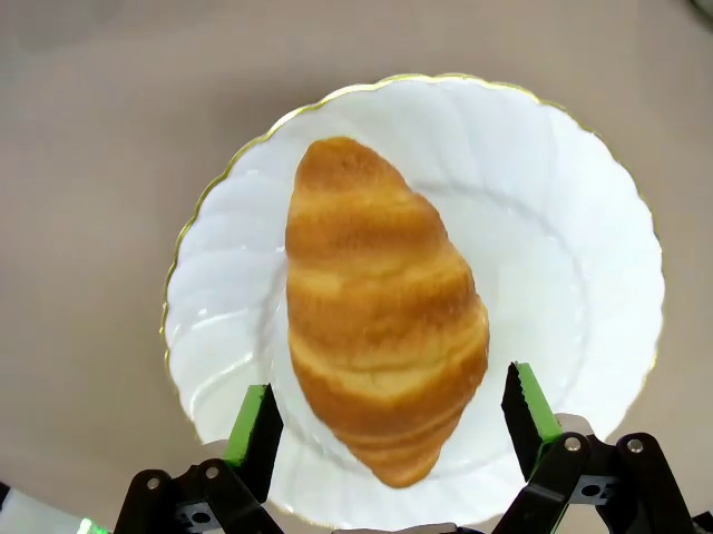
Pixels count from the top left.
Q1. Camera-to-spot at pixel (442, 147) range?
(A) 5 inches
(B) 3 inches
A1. (A) 5 inches

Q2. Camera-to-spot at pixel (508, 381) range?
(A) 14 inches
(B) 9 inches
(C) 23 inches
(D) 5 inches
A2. (D) 5 inches

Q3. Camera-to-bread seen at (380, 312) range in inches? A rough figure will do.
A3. 4 inches

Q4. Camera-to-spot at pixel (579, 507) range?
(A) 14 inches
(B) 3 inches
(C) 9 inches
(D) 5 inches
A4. (C) 9 inches

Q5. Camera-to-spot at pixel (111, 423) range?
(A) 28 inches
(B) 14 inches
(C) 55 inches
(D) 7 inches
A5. (D) 7 inches

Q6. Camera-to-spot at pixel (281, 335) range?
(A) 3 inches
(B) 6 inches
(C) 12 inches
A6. (B) 6 inches

